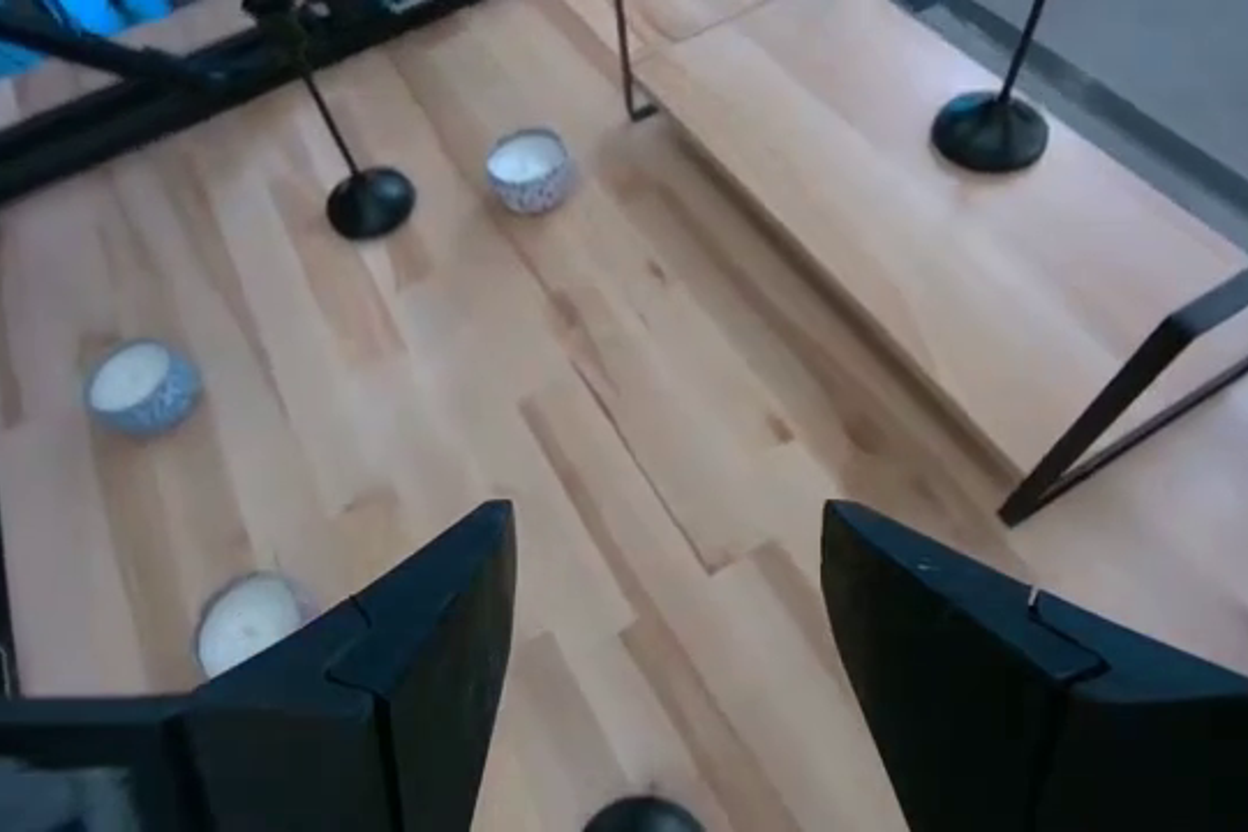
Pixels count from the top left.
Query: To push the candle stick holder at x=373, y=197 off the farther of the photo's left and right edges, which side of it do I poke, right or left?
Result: left
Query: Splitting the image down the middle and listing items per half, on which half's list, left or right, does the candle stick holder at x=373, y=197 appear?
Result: left
